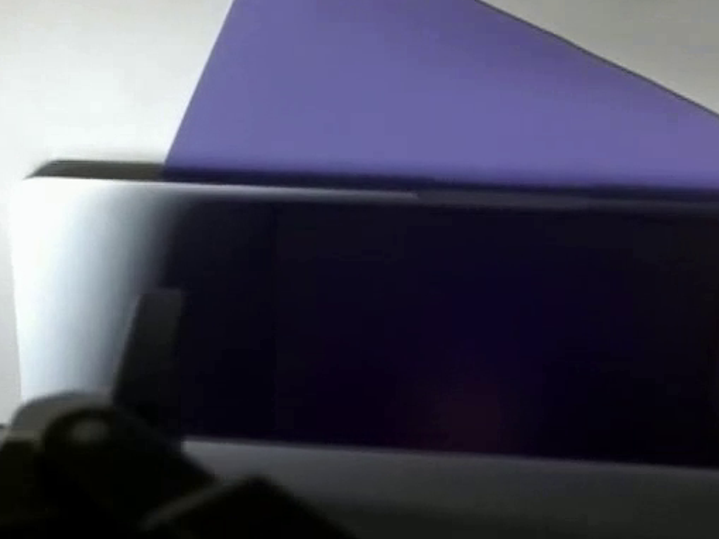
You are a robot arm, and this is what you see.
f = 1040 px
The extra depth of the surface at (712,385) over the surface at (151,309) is 19 centimeters.
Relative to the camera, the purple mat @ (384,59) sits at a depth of 31 centimeters.
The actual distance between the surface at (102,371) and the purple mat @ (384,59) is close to 14 centimeters.
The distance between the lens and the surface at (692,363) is 33 centimeters.
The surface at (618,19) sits 30 centimeters from the camera.
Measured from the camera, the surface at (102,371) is 34 centimeters away.
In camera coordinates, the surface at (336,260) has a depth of 32 centimeters.
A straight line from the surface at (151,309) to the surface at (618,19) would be 20 centimeters long.
